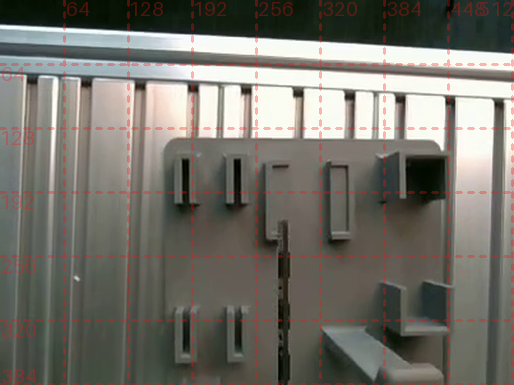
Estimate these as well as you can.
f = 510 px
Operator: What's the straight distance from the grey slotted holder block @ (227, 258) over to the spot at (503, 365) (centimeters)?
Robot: 23.1 cm
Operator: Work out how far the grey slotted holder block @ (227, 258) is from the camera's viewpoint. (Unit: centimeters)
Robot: 36.9 cm
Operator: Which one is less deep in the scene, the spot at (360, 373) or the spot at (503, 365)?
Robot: the spot at (360, 373)
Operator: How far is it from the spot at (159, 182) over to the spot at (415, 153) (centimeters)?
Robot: 18.3 cm
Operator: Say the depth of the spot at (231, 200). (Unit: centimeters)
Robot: 34.9 cm
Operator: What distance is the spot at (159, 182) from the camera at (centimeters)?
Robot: 37.4 cm
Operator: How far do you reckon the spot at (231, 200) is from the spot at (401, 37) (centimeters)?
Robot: 106.0 cm
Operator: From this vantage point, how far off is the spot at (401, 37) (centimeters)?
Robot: 126.6 cm
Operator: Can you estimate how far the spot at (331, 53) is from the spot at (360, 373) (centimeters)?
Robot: 23.6 cm
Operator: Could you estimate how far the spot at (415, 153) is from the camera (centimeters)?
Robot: 34.7 cm
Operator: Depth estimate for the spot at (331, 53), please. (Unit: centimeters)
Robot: 39.1 cm
